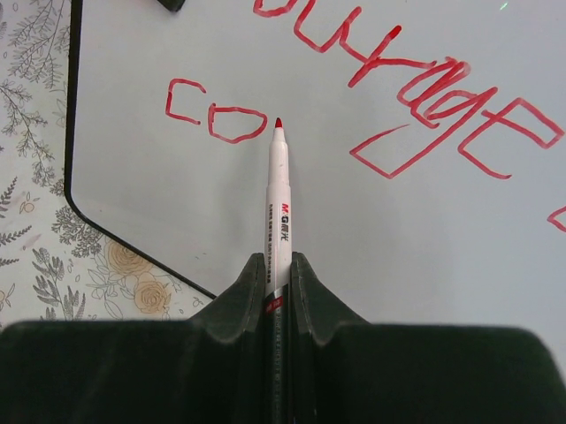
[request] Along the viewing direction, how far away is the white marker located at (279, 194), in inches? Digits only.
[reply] 5.3
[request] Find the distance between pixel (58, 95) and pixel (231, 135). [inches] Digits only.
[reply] 8.2
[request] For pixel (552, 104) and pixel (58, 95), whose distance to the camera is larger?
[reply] pixel (58, 95)
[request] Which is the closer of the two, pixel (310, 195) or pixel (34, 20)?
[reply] pixel (310, 195)
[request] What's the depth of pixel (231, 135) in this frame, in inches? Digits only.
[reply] 7.7
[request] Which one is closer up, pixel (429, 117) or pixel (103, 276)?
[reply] pixel (429, 117)
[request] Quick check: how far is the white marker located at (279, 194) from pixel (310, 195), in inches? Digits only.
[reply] 2.8
